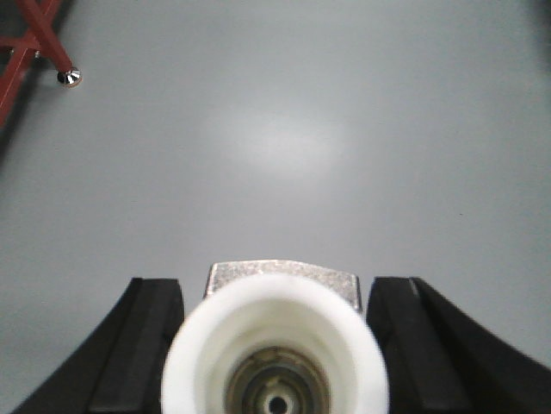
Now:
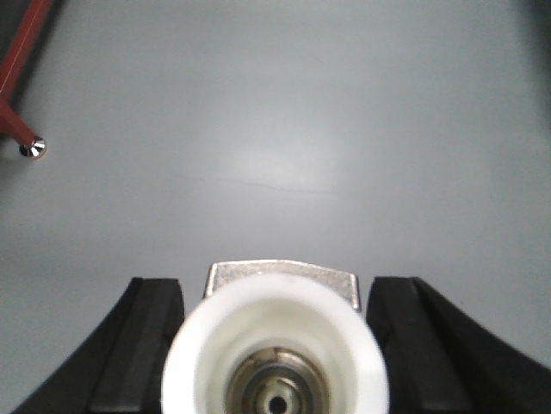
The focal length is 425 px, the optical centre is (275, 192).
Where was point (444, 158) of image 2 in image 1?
[462, 168]
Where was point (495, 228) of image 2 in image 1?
[511, 242]
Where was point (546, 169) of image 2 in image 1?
out of view
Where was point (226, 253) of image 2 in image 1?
[241, 253]
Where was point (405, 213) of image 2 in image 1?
[421, 222]
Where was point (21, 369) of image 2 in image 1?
[36, 358]
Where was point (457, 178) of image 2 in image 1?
[474, 189]
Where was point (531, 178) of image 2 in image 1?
[549, 192]
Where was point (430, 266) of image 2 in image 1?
[444, 277]
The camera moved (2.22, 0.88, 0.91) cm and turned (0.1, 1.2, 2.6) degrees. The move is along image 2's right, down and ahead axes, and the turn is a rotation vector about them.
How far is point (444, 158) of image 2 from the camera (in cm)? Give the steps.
Same point in image 1: (462, 168)
Lens distortion: small
Without the rotation = (462, 168) rotated by (-0.1, -1.2, -2.6) degrees = (450, 161)
Shift in x = 450 - 444 = 6 px, too small to triangulate
Estimated depth ≈ 137.7 cm
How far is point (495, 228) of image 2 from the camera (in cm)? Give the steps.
Same point in image 1: (511, 242)
Lens distortion: small
Without the rotation = (511, 242) rotated by (-0.1, -1.2, -2.6) degrees = (502, 232)
Shift in x = 502 - 495 = 7 px, too small to triangulate
Estimated depth ≈ 127.3 cm
